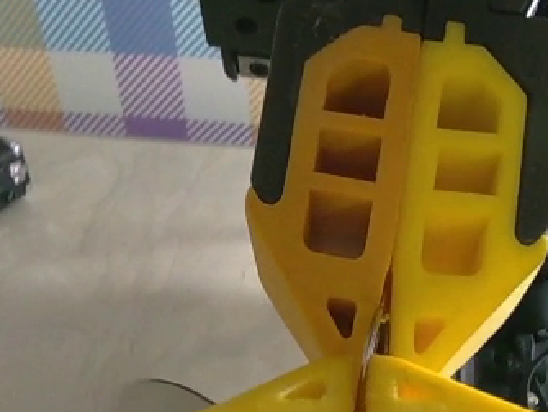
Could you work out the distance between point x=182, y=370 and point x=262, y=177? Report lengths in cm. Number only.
41.9
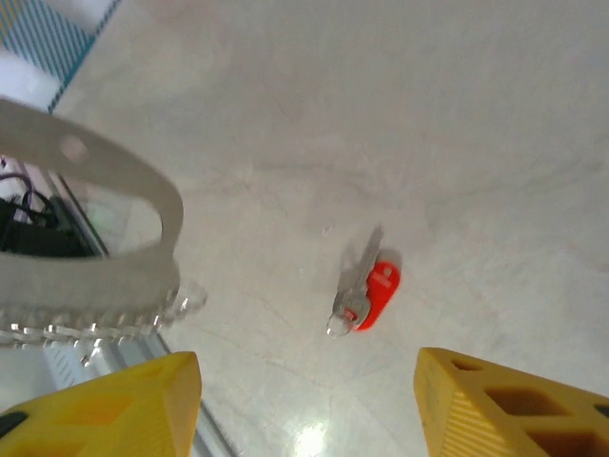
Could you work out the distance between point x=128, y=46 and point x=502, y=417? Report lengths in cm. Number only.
57.8
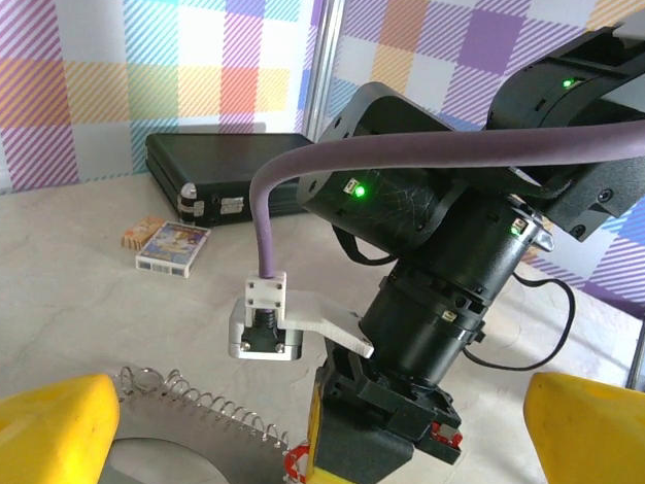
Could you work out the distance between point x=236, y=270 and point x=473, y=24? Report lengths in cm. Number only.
58.5
